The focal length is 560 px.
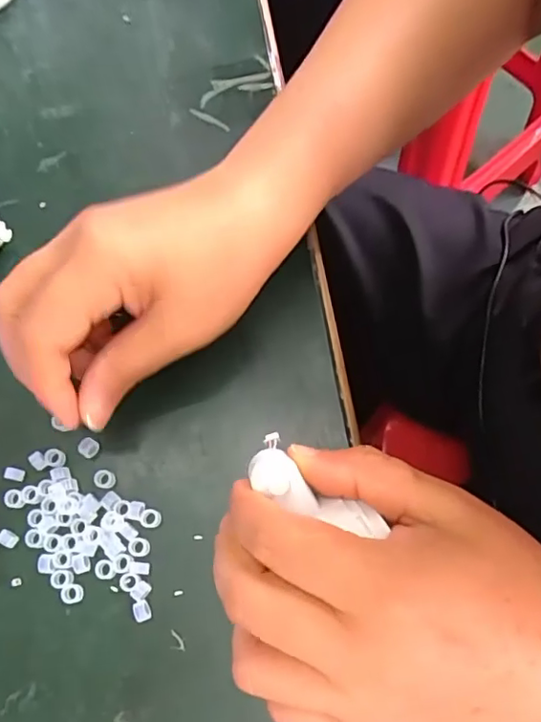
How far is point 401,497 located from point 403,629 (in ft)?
0.149

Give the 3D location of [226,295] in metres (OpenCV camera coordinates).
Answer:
(-0.019, -0.021, 0.243)

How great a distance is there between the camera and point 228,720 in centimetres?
21.6

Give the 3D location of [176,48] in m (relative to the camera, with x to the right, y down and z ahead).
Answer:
(-0.055, -0.167, 0.354)

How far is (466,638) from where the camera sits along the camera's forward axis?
15.6 centimetres

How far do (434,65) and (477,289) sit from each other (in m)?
0.208

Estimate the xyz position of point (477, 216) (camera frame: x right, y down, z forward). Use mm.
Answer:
(167, -105, 486)

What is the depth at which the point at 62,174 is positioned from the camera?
0.331 metres

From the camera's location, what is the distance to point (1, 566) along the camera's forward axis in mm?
248

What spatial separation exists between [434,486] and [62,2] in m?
0.357

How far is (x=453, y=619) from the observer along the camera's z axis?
15.6 cm

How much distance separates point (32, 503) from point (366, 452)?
16.5 centimetres

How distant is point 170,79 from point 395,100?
0.134m

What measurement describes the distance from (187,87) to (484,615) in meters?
0.310

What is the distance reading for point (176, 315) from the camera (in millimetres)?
234

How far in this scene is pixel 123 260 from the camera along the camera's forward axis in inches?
8.63

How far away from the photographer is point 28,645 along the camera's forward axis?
9.22 inches

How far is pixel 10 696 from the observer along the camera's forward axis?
22.5 centimetres
